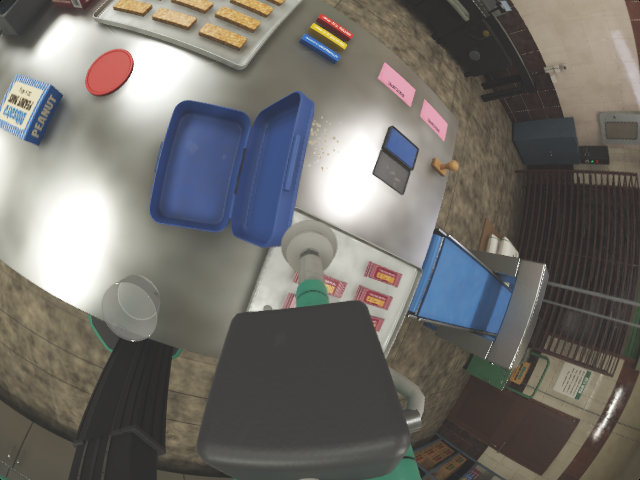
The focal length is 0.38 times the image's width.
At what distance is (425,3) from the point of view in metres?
1.37

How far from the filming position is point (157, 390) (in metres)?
0.50

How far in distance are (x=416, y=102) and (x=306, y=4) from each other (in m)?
0.41

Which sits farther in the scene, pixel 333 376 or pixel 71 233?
pixel 71 233

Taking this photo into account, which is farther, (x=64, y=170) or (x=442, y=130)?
(x=442, y=130)

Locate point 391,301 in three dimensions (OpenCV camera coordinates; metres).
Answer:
(0.191, 0.164, 0.610)

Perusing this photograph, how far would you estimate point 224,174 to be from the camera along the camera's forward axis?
392 millimetres

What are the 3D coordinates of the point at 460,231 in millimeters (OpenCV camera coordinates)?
(1429, -86, 2163)

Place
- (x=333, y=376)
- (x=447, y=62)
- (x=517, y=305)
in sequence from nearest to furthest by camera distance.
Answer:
1. (x=333, y=376)
2. (x=517, y=305)
3. (x=447, y=62)

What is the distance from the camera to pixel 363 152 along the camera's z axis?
0.52m

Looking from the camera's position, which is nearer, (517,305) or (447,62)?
(517,305)

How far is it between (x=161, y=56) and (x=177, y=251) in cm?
38.7

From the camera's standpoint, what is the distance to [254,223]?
1.198ft

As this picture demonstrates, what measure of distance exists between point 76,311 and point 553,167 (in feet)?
20.22

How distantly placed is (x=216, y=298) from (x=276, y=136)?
1.006ft

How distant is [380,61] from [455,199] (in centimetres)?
193.8

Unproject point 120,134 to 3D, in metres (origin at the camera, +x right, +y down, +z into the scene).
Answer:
(-0.354, -0.187, 0.294)

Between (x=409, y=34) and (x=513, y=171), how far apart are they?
8.765 feet

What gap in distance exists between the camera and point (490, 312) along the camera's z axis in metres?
1.03

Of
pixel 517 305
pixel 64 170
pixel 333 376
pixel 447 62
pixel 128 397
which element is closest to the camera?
pixel 333 376

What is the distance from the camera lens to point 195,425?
1.20 metres

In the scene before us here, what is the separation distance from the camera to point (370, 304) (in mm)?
557

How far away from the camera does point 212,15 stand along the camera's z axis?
0.32 metres
